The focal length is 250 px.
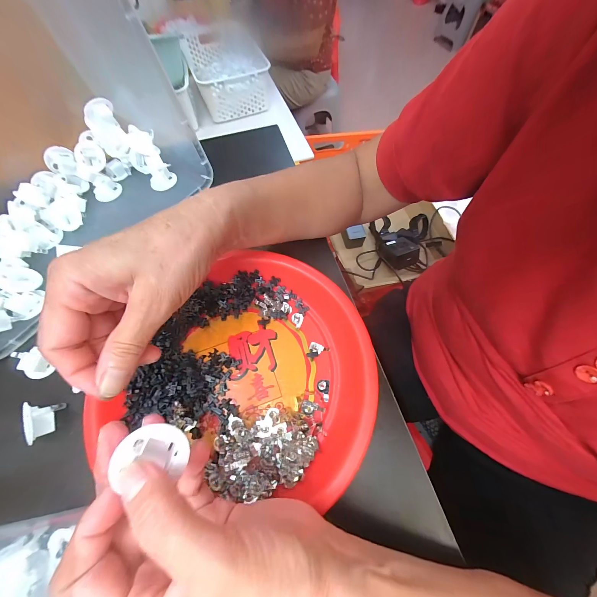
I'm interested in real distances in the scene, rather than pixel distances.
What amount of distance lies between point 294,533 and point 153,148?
1.302 ft

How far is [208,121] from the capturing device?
2.504ft

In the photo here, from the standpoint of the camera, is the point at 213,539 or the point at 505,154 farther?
the point at 505,154

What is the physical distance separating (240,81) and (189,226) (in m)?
0.812

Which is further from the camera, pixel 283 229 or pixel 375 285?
pixel 375 285

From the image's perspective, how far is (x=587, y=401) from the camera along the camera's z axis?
0.185 meters

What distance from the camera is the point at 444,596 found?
13.9 cm

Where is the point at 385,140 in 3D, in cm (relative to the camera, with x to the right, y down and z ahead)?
(8.3, -15.1, 24.2)

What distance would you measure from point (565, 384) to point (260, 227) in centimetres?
26.5

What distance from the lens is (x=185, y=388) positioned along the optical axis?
220 mm

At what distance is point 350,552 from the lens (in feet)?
0.452

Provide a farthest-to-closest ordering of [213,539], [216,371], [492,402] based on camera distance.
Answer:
[492,402], [216,371], [213,539]

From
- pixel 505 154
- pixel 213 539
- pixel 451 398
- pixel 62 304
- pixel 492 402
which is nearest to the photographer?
pixel 213 539

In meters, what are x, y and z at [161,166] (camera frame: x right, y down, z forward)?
(-0.173, -0.166, 0.321)

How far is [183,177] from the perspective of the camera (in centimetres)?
32.5

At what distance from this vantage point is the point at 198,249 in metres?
0.156

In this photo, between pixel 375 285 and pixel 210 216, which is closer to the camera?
pixel 210 216

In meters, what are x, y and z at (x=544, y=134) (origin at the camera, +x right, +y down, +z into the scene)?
(0.144, -0.096, 0.149)

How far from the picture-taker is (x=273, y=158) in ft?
1.153

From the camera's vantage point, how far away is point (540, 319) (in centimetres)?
20.2

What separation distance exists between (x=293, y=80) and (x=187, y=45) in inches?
16.70

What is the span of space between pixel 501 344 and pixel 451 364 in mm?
86

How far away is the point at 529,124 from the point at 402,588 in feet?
0.883
